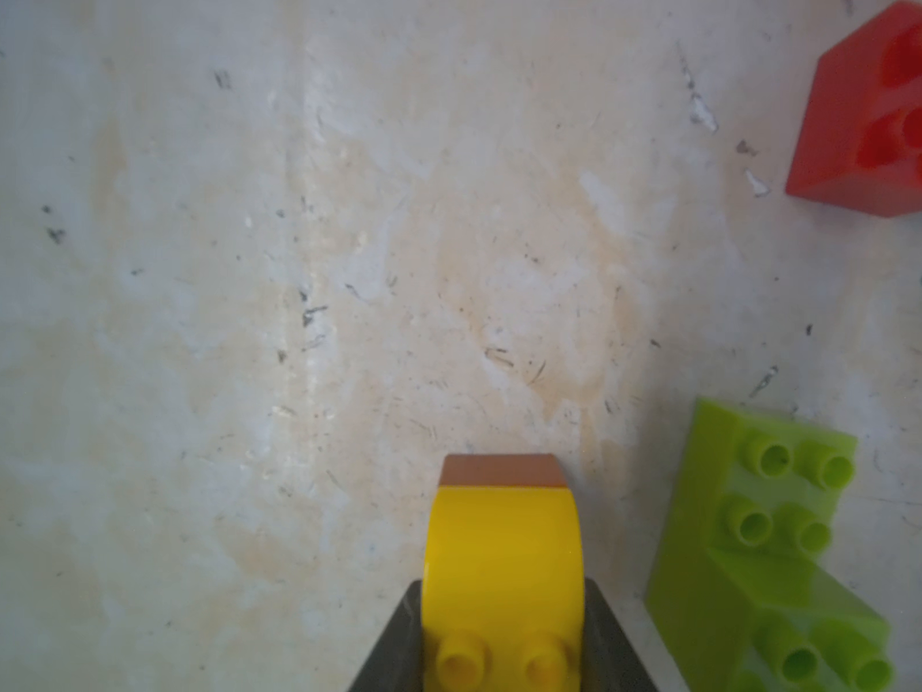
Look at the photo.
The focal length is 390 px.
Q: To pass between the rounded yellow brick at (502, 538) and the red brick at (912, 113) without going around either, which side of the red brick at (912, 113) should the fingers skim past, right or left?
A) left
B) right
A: A
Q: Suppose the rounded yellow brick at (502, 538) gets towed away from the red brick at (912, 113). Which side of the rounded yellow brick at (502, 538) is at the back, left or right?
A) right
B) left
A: A
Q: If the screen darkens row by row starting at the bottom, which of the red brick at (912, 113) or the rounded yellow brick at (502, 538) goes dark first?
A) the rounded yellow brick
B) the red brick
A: A
